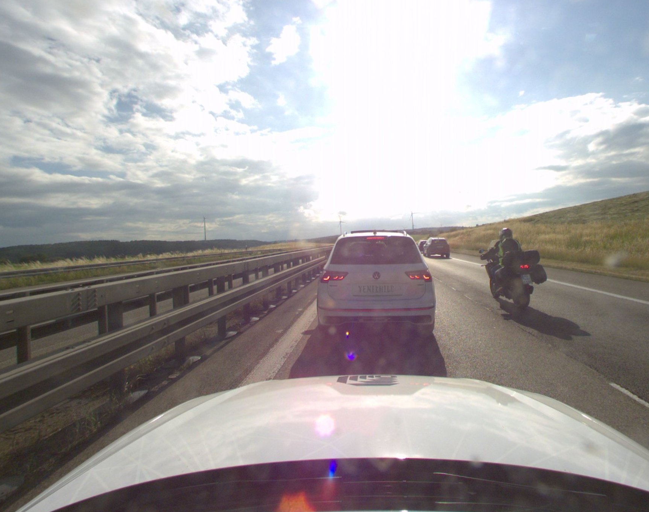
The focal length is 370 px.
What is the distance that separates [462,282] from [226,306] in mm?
8730

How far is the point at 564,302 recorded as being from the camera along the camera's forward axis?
7.87 m

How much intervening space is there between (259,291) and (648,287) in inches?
445

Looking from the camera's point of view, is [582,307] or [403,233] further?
[582,307]

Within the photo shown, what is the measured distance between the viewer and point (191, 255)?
38891 millimetres

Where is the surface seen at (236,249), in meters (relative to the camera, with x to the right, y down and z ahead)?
(-10.82, -0.87, 47.69)

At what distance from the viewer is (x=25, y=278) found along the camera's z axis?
20.2 m

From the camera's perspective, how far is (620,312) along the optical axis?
22.0 ft

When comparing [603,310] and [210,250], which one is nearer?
[603,310]

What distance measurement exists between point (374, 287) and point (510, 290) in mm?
3897

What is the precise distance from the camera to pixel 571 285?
10778 millimetres

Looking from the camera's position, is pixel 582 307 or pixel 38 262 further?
pixel 38 262

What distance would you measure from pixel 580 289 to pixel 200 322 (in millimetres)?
10280

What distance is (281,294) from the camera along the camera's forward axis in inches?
449

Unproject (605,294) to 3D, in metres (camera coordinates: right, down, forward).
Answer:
(7.40, 1.00, 8.96)

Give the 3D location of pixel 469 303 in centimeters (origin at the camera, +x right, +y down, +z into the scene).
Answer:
(336, 108, 819)

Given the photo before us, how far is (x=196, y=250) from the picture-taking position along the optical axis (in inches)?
1471

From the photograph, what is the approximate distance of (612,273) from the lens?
13.4m

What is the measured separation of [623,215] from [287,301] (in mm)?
52468

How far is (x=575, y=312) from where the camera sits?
22.5ft

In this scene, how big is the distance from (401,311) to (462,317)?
7.51 feet

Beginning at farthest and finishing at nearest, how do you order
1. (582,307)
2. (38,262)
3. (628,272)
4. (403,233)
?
(38,262) > (628,272) > (582,307) > (403,233)

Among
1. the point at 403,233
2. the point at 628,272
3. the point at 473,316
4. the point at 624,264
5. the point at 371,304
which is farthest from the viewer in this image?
the point at 624,264
